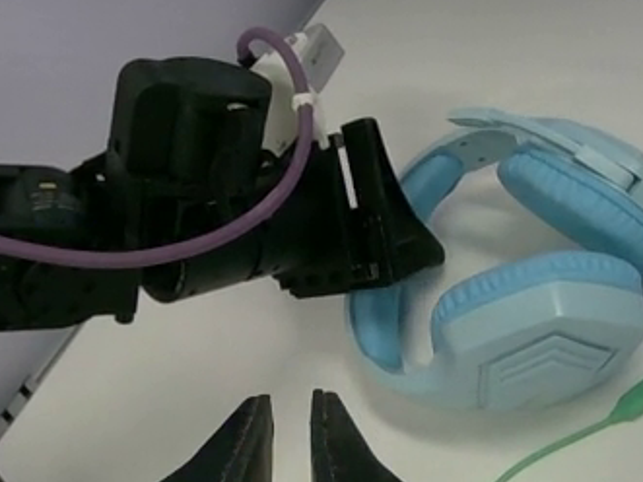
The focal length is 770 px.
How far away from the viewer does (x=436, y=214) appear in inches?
22.20

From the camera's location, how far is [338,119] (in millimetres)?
695

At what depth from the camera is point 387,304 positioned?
0.492 metres

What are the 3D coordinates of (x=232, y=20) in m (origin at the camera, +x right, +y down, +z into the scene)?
(-0.094, -0.229, 0.825)

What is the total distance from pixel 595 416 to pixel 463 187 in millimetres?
209

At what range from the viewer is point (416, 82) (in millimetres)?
667

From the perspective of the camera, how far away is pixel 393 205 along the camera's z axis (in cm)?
44.9

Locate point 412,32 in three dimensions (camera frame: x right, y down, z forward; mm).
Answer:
(82, -187, 712)

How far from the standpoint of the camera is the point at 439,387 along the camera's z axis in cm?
40.3

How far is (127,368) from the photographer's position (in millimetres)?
656

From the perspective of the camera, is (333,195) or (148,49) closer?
(333,195)

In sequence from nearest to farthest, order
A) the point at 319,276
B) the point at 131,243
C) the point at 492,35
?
1. the point at 131,243
2. the point at 319,276
3. the point at 492,35

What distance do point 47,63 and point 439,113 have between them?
1.194 feet

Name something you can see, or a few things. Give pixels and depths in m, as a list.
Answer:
- headphones (577,218): 0.396 m

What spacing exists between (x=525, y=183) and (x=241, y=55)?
0.164 meters

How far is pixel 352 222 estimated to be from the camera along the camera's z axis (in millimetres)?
436

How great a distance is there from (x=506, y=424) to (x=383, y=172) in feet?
0.530

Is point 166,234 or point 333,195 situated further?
point 333,195
